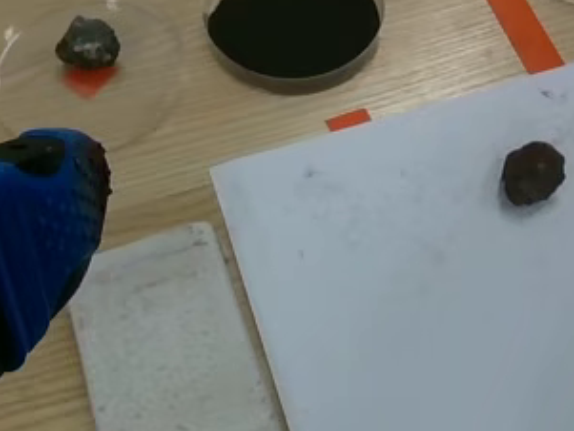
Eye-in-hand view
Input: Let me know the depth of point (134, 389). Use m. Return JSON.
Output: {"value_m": 0.282}
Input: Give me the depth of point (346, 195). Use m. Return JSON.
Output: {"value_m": 0.328}
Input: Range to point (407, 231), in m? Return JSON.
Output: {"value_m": 0.320}
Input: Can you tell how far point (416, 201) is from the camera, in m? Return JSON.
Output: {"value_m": 0.325}
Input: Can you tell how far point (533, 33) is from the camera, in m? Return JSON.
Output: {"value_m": 0.364}
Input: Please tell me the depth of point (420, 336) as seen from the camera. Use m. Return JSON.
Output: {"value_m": 0.299}
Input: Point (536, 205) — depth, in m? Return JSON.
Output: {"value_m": 0.322}
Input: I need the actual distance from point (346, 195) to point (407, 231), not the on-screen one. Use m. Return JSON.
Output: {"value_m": 0.031}
